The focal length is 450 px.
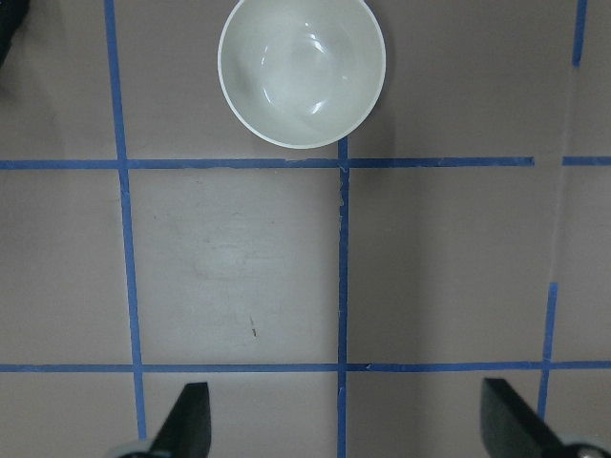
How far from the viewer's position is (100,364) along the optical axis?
547 mm

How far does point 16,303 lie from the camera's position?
53.0 cm

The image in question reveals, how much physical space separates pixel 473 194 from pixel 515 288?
0.127m

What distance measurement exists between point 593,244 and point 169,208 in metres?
0.482

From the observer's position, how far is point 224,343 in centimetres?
53.7

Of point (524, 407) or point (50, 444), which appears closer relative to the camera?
point (524, 407)

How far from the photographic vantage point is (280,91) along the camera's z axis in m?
0.473

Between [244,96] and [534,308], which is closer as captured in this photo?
[244,96]

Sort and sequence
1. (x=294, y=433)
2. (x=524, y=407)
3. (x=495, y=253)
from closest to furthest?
(x=524, y=407), (x=495, y=253), (x=294, y=433)

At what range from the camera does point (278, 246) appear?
0.510 m

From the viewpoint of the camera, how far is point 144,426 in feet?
1.858

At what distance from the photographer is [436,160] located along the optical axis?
0.486 metres

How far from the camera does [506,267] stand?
0.516 metres

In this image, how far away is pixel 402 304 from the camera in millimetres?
527

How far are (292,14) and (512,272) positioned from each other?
1.221 ft

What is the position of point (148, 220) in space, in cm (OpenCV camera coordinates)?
(-18.6, -0.8, 50.3)

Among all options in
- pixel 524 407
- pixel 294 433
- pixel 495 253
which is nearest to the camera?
pixel 524 407

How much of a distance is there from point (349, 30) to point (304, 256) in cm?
24.5

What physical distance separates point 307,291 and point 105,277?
0.237 m

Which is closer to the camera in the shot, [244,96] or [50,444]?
[244,96]

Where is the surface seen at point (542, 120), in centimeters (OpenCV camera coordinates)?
(24.3, -11.3, 47.2)

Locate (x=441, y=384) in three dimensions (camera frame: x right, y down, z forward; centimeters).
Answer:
(15.9, 19.4, 55.2)

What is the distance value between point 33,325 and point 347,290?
0.379m
